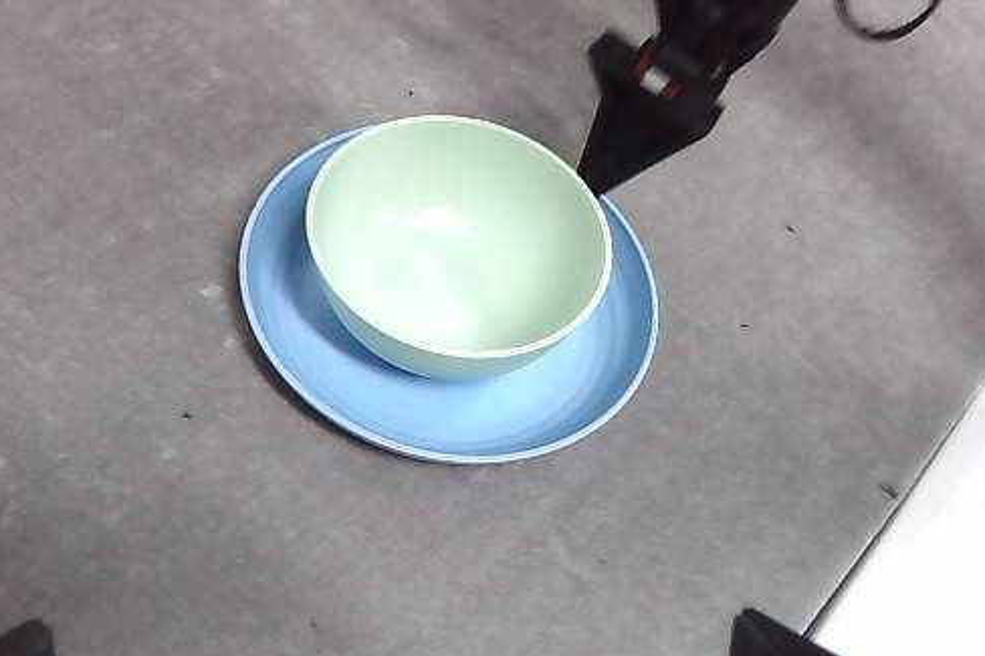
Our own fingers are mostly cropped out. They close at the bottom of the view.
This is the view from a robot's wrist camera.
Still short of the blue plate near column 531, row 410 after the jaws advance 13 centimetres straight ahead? yes
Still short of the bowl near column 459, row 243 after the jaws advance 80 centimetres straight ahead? no
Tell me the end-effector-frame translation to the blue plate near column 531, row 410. Move 6.1 centimetres to the right, 7.3 centimetres down and 29.3 centimetres forward.
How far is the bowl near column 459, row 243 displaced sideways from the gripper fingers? Close to 3.1 centimetres to the right.
